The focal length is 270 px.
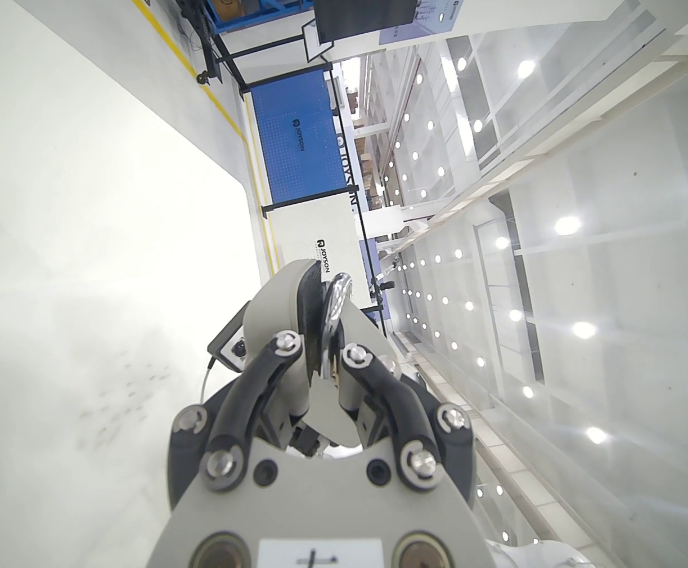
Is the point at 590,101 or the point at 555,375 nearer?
the point at 590,101

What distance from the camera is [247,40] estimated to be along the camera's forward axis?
2.458 metres

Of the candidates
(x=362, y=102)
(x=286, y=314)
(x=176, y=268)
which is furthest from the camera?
(x=362, y=102)

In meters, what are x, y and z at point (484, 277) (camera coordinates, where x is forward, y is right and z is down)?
(5.044, 2.589, -0.113)

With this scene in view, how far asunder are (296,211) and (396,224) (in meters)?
2.646

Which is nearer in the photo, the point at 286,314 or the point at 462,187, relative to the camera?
the point at 286,314

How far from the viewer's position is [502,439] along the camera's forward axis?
16.765ft

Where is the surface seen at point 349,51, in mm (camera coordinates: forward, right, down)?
(2924, 60, -2597)

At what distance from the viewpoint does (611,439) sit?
11.212 feet

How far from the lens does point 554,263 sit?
3822 mm

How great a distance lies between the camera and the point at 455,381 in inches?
249.72

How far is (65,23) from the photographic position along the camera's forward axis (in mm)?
838

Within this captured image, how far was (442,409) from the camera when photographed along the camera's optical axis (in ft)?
0.258

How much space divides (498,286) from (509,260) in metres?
0.532

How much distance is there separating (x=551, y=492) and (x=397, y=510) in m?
6.449

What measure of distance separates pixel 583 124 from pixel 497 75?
4.719 ft

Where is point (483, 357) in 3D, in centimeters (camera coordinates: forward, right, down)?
(554.7, 284.7, 150.5)

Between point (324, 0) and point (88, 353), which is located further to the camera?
point (324, 0)

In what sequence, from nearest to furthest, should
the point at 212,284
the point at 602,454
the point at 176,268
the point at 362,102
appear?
the point at 176,268
the point at 212,284
the point at 602,454
the point at 362,102

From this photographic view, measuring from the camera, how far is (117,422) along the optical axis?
0.720 ft

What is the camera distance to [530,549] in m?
0.412

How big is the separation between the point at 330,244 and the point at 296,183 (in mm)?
848

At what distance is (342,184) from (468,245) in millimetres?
3221
